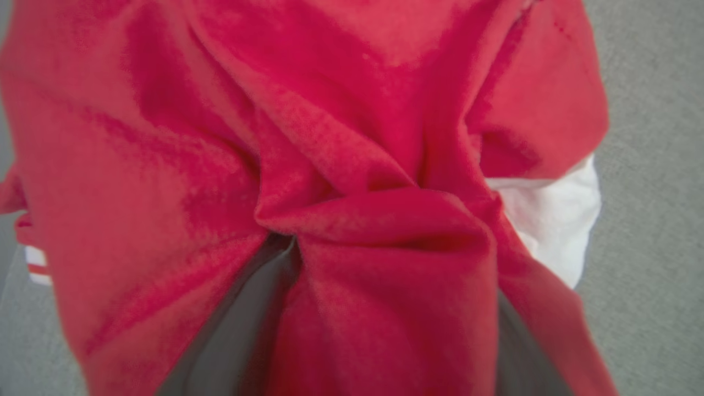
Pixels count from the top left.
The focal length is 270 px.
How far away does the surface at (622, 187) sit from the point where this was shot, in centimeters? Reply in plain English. The surface at (622, 187) sits 9.3cm from the camera.
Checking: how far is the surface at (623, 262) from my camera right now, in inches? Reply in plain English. In camera coordinates, the surface at (623, 262) has a depth of 3.6in.
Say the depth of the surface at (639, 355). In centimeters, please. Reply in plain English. The surface at (639, 355) lies at roughly 9.3cm from the camera.
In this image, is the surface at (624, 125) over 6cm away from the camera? yes
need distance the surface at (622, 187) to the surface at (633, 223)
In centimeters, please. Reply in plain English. A straight line from the surface at (622, 187) to the surface at (633, 223) would be 1.3cm long.
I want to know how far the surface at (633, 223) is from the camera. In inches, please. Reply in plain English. The camera sees the surface at (633, 223) at a depth of 3.6in.
